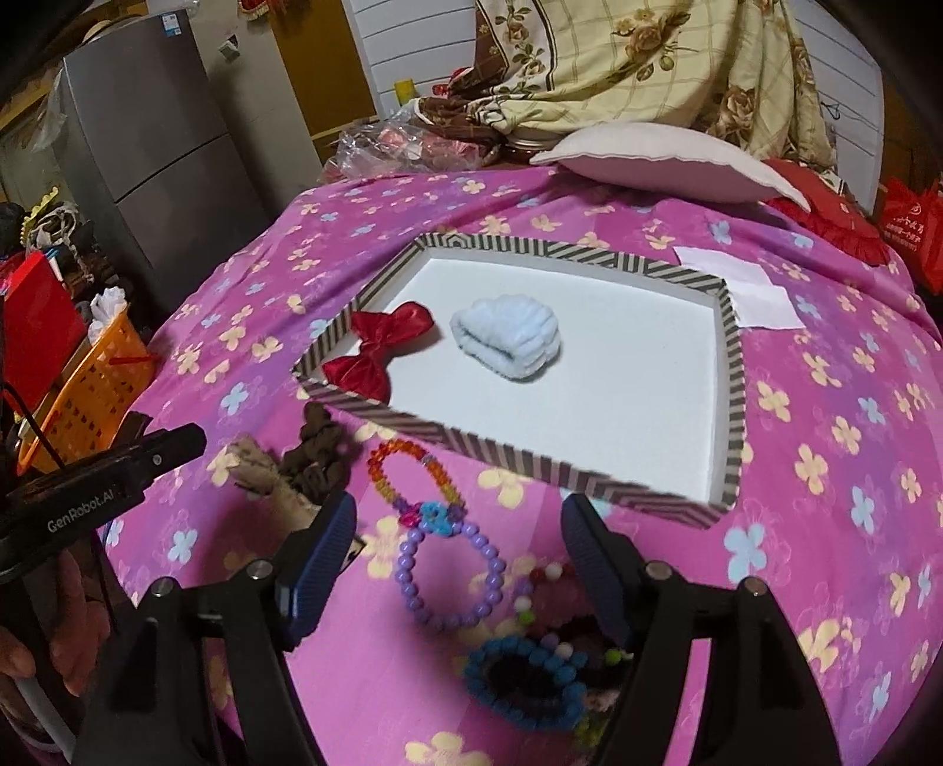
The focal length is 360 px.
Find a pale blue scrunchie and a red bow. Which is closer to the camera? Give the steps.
Pale blue scrunchie: at (512, 333), depth ≈ 25.0 cm
Red bow: at (361, 373), depth ≈ 28.3 cm
Comparison: 25.0 < 28.3
Closer to the camera: pale blue scrunchie
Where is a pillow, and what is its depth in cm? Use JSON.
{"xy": [672, 161], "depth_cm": 33.0}
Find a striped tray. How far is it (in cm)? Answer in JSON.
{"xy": [571, 259], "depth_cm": 32.4}
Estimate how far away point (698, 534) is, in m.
0.171
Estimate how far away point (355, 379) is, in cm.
28.0
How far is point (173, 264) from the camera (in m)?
0.897
